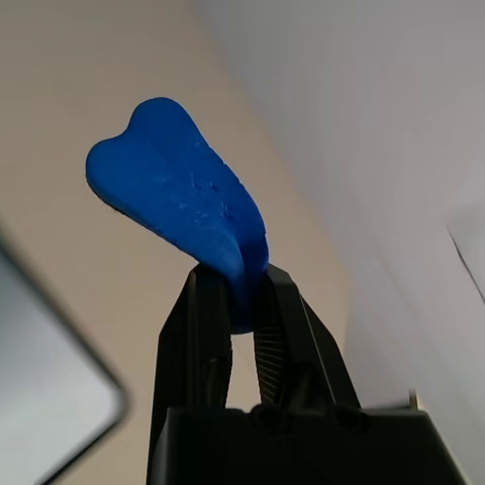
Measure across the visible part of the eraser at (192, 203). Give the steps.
True size ≈ 5.9 cm
Opposite edges: (122, 133), (263, 274)
Apparent size = √((263 − 122)² + (274 − 133)²) = 199 px
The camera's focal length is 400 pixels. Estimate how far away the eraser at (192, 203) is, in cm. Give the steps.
Distance = focal length × true size / apparent size = 400 × 5.9 / 199 = 11.9 cm
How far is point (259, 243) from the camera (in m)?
0.12
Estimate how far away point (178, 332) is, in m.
0.09
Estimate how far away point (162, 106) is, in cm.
11.8
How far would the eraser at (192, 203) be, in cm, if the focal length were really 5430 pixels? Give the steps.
Distance = focal length × true size / apparent size = 5430 × 5.9 / 199 = 161.0 cm
